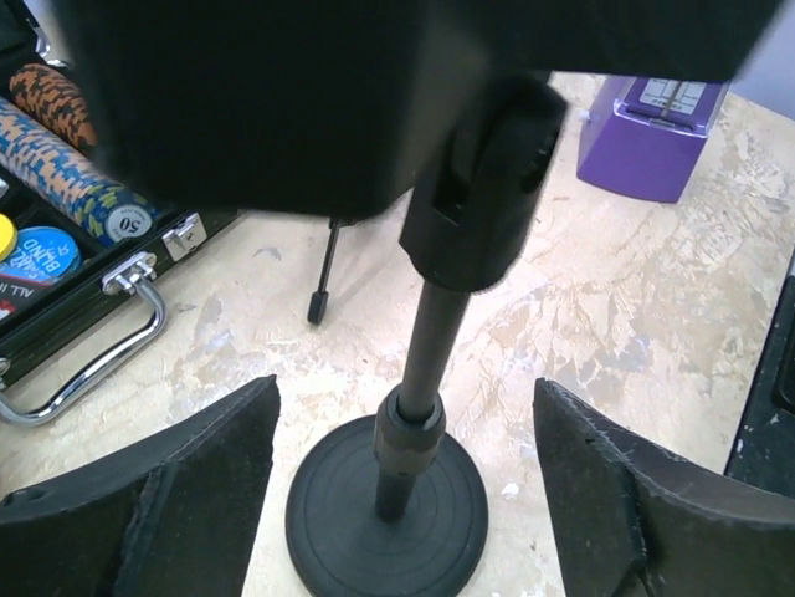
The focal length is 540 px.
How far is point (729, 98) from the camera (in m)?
0.57
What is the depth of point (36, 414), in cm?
29.1
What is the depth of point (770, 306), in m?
0.42
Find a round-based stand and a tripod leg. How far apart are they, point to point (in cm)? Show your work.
Round-based stand: pixel (362, 554), depth ≈ 27.1 cm
Tripod leg: pixel (318, 304), depth ≈ 34.6 cm
Difference across the image ≈ 13.3 cm
Depth difference = 34.6 - 27.1 = 7.5 cm
Straight-line distance = √(difference across the image² + depth difference²) = √(13.3² + 7.5²) = 15.3 cm
